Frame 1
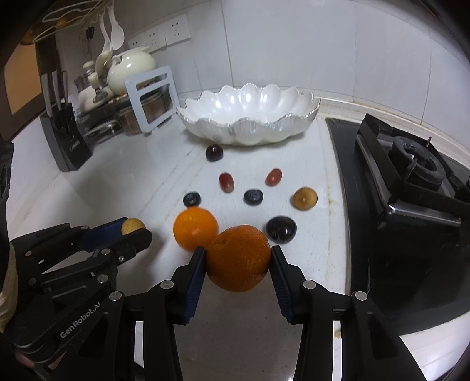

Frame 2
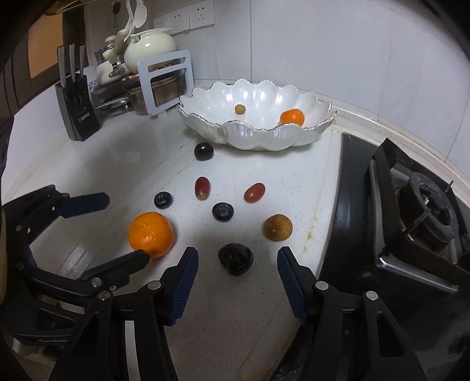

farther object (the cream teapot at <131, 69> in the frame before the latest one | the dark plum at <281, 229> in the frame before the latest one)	the cream teapot
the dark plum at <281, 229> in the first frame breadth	2.9 cm
